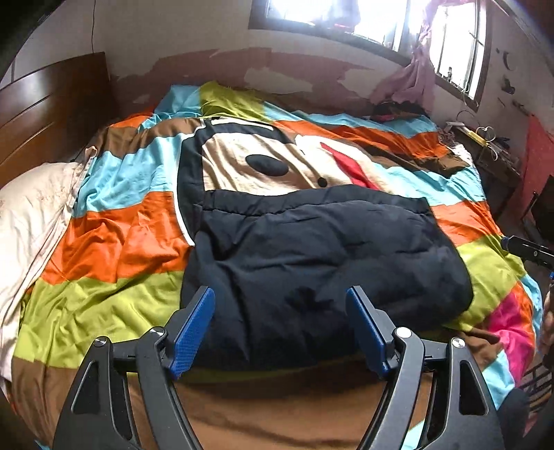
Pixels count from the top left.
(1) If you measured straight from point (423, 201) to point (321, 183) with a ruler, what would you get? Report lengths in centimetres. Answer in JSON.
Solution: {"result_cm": 26.4}
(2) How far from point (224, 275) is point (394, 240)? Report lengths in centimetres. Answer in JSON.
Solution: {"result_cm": 24.1}
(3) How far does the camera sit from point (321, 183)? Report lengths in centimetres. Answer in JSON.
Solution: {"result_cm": 53.2}
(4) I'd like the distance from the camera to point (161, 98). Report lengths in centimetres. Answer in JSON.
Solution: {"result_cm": 93.1}
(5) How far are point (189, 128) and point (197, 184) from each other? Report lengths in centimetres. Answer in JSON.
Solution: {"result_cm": 24.2}
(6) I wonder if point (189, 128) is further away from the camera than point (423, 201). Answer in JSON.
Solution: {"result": true}
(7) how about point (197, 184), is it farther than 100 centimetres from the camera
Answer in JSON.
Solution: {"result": false}
